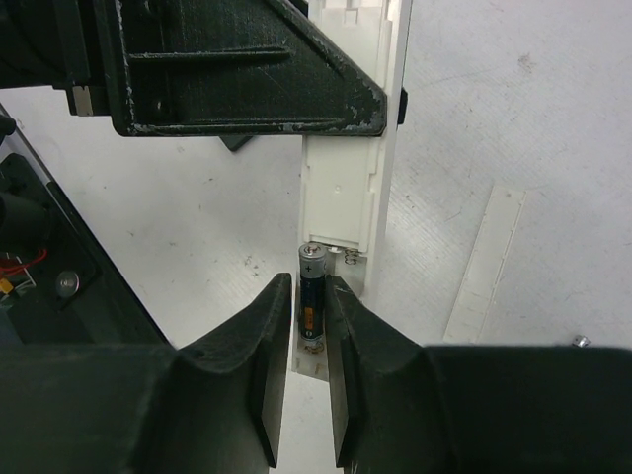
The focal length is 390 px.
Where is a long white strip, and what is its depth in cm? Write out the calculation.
Location: (490, 252)
Edges: (469, 261), (500, 271)
Apparent span = √((500 - 469)² + (271 - 261)²) = 33 px
Physical span ≈ 2.7 cm
Distance from the camera = focal length × physical span / apparent span = 390 × 2.7 / 33 = 31.9 cm
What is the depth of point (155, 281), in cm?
40.8
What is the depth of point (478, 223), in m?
0.348
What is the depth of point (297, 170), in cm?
39.3
